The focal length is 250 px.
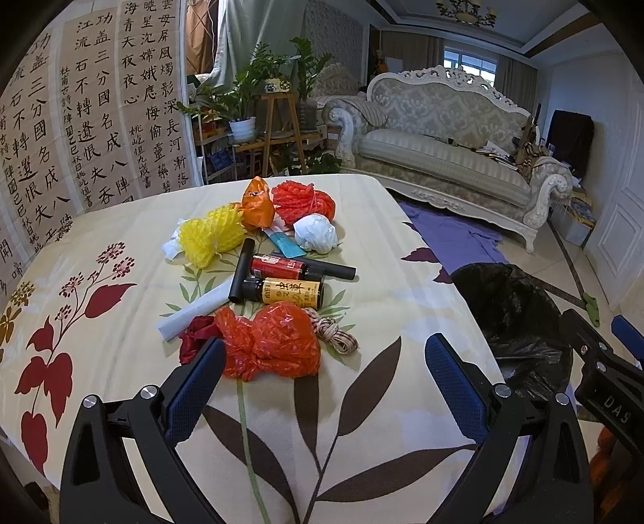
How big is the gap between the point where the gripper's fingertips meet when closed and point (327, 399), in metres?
0.06

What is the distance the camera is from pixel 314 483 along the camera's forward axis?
111 millimetres

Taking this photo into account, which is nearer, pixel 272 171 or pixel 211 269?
pixel 211 269

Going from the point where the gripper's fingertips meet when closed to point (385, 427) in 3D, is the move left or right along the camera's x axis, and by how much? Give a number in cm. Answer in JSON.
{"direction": "right", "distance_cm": 4.1}

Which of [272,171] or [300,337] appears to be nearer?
[300,337]

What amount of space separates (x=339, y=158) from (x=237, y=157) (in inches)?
29.07

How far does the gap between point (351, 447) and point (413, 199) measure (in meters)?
1.83

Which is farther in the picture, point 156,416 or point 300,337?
point 300,337

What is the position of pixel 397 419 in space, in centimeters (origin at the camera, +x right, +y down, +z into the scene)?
(5.0, 10.2, 14.3)

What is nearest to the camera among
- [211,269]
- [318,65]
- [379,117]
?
[211,269]

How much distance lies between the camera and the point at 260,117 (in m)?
1.19

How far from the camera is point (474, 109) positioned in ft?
4.86

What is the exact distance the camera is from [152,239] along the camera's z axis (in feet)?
0.96

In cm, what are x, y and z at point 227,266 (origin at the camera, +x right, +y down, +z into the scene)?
(-10.6, -0.5, 25.3)

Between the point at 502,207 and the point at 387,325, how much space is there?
1.67 metres

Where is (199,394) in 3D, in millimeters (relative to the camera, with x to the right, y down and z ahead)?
(-50, 49, 80)

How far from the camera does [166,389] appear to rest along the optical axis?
0.223 feet

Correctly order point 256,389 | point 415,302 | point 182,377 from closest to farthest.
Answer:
point 182,377 → point 256,389 → point 415,302

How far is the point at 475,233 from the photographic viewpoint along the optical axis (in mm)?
1433

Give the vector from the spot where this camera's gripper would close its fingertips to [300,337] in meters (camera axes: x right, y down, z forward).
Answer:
(-0.016, 0.008, 0.022)

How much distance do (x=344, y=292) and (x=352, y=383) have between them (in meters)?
0.09

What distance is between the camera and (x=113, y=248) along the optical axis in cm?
27.8

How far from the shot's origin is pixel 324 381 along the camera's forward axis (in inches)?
6.54

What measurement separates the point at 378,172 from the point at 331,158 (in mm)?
353

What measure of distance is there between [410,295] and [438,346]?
0.13 meters

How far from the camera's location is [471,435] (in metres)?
0.06

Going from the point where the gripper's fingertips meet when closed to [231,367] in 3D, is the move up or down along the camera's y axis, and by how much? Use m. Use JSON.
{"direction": "down", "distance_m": 0.034}
